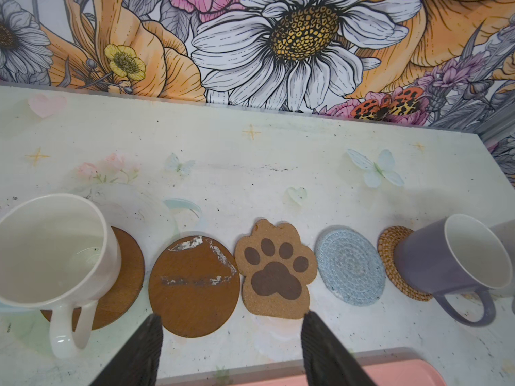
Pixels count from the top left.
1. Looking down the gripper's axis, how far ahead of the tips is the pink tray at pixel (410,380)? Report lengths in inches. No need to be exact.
4 inches along the approach axis.
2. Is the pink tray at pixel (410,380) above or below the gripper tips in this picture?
In the picture, the pink tray at pixel (410,380) is below the gripper tips.
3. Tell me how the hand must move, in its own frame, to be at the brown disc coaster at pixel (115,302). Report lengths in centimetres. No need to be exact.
In the end effector's own frame, reaching the brown disc coaster at pixel (115,302) takes a move of 13 centimetres to the left, 12 centimetres down and 11 centimetres forward.
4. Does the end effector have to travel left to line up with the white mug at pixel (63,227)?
Yes.
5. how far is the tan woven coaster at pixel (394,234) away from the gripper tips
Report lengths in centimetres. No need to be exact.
38 centimetres.
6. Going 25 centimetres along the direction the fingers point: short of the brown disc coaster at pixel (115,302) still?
No.
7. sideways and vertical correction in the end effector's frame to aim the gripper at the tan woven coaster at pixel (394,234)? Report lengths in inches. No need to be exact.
The sideways and vertical offset from the gripper's axis to the tan woven coaster at pixel (394,234) is 10 inches to the right and 5 inches down.
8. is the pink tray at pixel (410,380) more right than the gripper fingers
Yes.
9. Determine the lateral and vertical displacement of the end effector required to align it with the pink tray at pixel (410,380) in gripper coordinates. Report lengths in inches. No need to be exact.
To line the gripper up with the pink tray at pixel (410,380) in its own frame, it should move 9 inches to the right and 9 inches down.
